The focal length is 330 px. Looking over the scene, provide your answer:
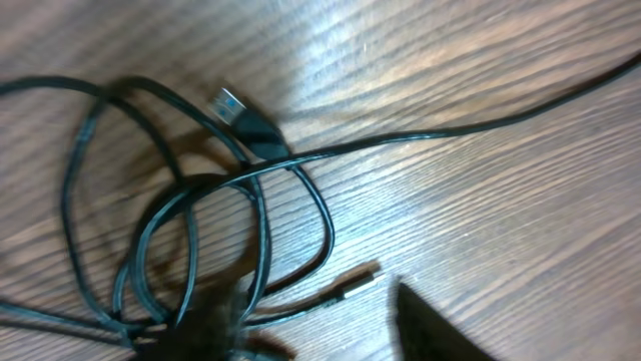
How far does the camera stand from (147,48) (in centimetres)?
13.6

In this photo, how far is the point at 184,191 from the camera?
0.16 m

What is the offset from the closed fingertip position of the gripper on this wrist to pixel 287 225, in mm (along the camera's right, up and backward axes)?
(-17, 10, -84)

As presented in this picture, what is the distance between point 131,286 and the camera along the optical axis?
6.66 inches

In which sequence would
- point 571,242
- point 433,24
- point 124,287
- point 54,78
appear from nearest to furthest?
point 54,78
point 433,24
point 124,287
point 571,242

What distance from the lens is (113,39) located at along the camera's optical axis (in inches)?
5.20

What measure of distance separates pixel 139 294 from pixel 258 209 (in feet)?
0.25

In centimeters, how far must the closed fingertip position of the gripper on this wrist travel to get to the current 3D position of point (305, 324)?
12.7

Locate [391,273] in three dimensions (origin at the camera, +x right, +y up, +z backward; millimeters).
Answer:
(44, -58, -206)

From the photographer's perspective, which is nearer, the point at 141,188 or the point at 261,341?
the point at 141,188

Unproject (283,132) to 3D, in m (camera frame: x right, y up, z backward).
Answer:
(-0.018, 0.024, -0.160)

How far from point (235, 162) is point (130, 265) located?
7.6 cm

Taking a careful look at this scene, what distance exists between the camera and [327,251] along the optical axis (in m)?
0.19

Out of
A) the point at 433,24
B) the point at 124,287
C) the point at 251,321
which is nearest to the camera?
the point at 433,24

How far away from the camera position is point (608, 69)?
7.13 inches

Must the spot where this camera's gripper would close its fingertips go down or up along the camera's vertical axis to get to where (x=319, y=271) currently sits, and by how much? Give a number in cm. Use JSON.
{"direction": "down", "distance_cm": 2.0}

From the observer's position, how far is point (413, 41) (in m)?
0.15

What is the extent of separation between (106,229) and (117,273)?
0.086 feet

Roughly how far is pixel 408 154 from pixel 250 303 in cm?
12.2

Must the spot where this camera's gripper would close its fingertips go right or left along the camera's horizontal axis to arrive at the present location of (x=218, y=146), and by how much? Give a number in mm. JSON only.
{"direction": "left", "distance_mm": 48}

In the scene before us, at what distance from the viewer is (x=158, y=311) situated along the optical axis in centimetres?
17.6

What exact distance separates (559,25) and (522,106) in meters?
0.04

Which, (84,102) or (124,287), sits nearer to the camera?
(84,102)

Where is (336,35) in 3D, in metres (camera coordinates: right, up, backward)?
(0.007, 0.066, -0.148)

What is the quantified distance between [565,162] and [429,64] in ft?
0.38

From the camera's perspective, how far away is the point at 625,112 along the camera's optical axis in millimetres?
194
